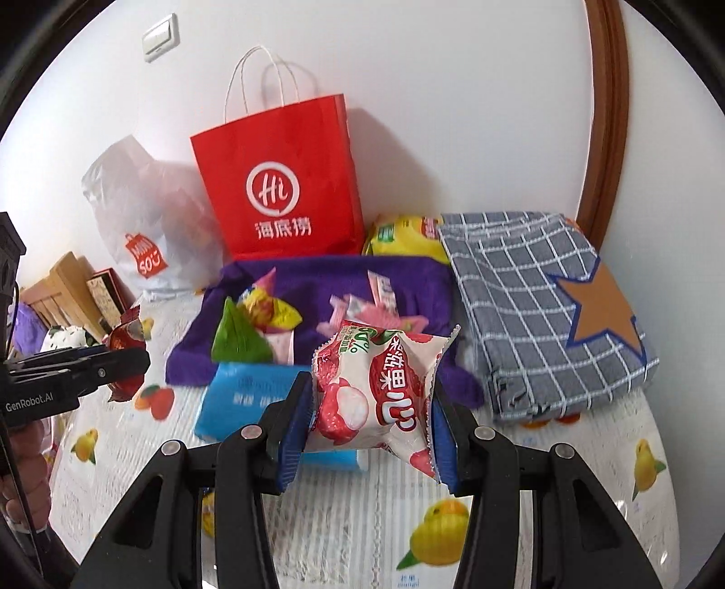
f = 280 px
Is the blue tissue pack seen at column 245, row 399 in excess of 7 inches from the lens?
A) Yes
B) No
A
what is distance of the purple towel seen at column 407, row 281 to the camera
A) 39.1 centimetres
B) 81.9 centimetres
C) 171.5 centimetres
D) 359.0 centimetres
A
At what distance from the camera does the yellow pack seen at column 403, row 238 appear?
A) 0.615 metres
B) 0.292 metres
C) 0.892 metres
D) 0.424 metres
D
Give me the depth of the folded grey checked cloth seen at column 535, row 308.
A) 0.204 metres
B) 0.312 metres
B
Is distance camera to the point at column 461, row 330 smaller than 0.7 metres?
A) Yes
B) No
A
